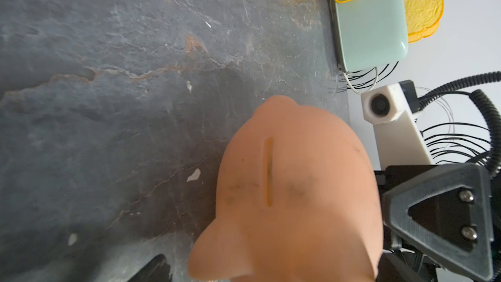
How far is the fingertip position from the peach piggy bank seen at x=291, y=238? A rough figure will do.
1 cm.
